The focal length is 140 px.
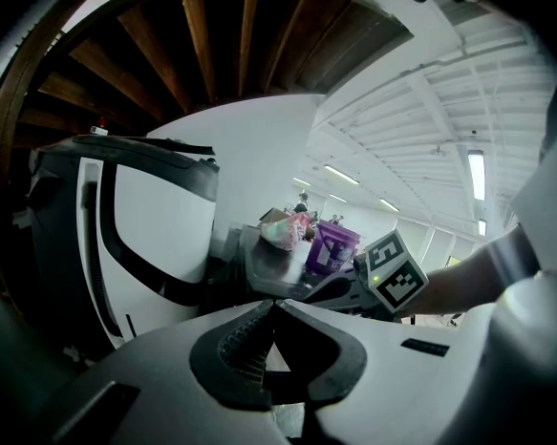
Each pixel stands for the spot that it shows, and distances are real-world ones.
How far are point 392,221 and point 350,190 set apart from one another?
7.147 ft

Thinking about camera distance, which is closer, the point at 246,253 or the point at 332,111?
the point at 246,253

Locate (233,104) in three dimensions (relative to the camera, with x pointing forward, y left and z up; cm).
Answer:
(126.0, 46.2, 126.4)

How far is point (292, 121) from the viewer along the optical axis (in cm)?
152.4

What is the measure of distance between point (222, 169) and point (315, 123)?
1.665 meters

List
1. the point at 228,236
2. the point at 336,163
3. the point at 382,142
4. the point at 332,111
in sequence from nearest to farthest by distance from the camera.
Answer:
the point at 228,236 < the point at 332,111 < the point at 382,142 < the point at 336,163

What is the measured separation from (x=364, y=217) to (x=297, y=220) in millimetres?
6162

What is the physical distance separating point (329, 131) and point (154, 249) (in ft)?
9.324

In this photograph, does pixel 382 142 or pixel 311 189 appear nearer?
pixel 382 142

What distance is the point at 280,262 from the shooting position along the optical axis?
44.7 cm

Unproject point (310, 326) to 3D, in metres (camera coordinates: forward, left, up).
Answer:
(0.067, -0.018, -0.056)

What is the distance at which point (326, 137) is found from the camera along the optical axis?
251.0 cm

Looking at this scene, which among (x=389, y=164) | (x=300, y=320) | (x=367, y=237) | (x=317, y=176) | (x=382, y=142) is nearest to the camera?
(x=300, y=320)

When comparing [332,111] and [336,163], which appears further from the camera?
[336,163]

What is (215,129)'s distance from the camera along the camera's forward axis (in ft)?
4.250

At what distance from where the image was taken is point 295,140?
5.281 feet

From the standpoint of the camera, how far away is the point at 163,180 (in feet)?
0.895

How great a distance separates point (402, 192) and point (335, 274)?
185.55 inches

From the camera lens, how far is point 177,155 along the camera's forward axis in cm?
32.1

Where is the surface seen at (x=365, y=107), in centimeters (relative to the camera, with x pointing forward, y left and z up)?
(149.0, -116.7, 154.1)

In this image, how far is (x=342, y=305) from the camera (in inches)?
7.47

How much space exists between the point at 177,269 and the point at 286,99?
1927mm

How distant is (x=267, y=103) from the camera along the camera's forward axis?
1.358 metres
